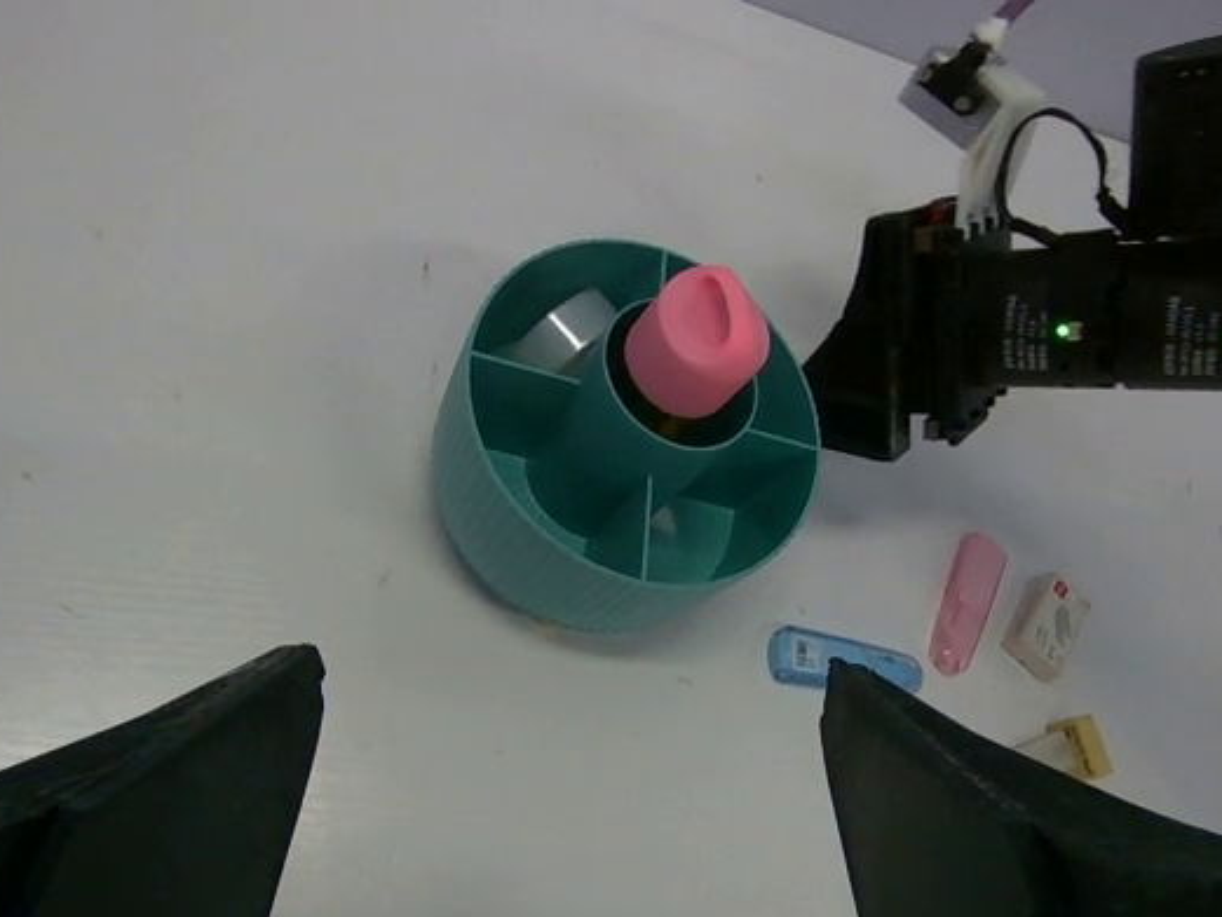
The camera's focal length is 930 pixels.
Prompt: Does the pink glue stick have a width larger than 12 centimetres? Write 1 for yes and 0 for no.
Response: 0

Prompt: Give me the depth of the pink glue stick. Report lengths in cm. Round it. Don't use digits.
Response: thirty centimetres

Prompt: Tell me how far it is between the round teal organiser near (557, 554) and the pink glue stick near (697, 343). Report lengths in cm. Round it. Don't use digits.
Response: nine centimetres

